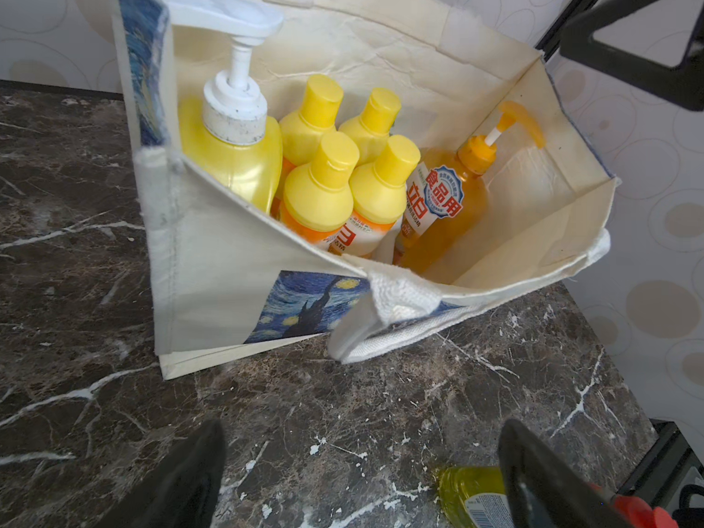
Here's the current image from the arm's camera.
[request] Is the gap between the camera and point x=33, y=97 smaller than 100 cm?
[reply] Yes
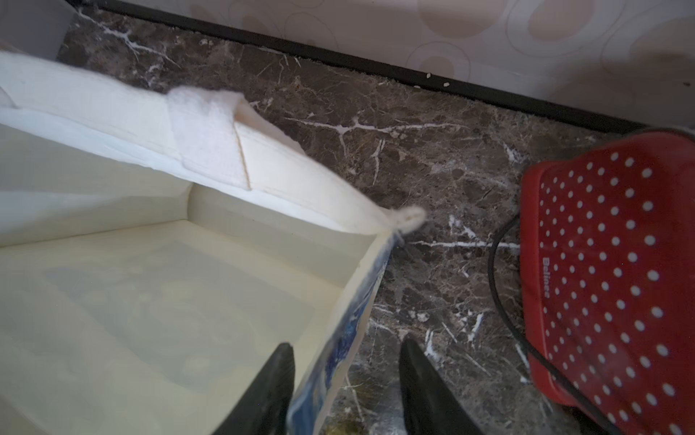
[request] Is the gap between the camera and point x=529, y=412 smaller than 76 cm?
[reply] Yes
